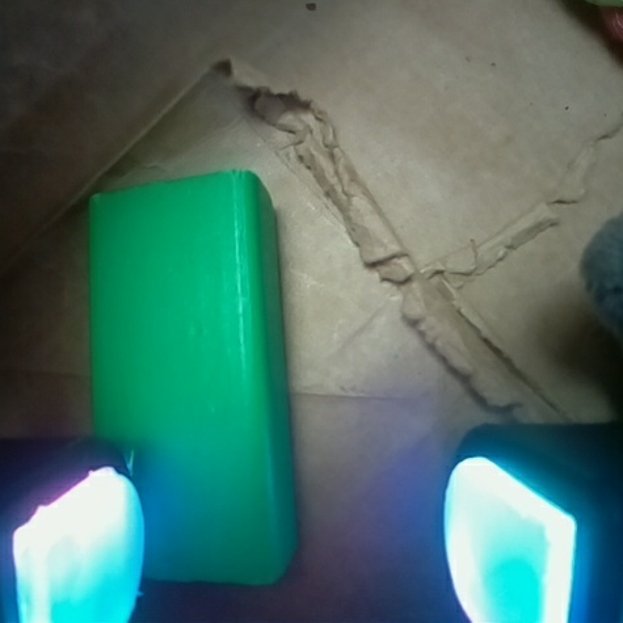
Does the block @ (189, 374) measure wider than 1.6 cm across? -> yes
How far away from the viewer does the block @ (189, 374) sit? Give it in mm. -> I'd estimate 69 mm.
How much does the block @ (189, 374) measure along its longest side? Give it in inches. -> Roughly 2.6 in at its longest.
